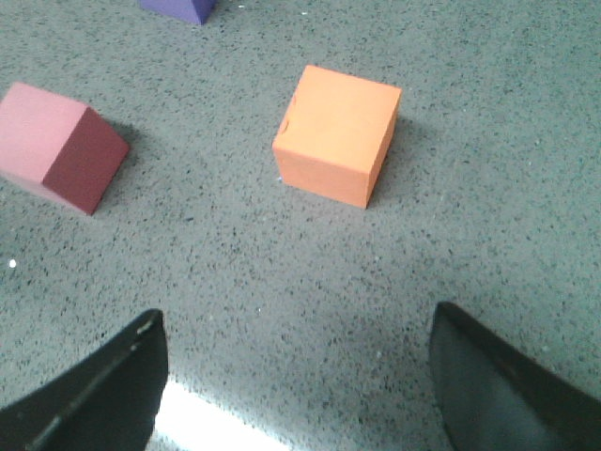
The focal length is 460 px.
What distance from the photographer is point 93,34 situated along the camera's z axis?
39.0 cm

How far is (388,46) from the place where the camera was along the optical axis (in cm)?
36.0

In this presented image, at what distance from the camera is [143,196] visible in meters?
0.336

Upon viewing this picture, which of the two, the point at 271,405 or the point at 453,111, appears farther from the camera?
the point at 453,111

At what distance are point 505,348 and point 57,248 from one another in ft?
1.041

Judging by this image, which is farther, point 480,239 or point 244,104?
point 244,104

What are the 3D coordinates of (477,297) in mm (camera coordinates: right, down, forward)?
(113, 52, 291)

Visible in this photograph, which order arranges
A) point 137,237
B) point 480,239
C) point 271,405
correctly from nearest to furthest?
point 271,405
point 480,239
point 137,237

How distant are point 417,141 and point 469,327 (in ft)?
0.816

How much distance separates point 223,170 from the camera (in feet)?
1.109

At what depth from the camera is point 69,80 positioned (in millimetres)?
377

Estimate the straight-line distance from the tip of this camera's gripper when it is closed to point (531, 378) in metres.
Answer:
0.052

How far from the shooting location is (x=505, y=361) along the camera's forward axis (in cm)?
8.6

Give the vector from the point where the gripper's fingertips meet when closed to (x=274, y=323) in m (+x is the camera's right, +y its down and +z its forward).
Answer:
(-0.018, 0.038, 0.181)

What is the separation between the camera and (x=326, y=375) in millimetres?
284

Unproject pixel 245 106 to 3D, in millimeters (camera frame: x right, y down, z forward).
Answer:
(-40, -83, 354)

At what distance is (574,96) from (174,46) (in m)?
0.305

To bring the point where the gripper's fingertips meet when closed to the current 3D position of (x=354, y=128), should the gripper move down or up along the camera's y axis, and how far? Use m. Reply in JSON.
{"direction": "up", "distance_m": 0.083}

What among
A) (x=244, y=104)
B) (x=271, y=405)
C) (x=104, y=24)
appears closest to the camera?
(x=271, y=405)

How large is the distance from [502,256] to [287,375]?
0.156m

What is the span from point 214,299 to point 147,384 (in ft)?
0.699

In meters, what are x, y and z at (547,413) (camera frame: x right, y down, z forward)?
(0.037, 0.030, 0.070)

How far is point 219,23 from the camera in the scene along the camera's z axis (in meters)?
0.382

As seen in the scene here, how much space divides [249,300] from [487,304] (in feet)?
0.494

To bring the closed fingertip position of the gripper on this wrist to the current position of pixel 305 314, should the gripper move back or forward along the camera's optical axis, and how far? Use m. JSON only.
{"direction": "forward", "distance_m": 0.181}

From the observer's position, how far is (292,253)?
0.312 m
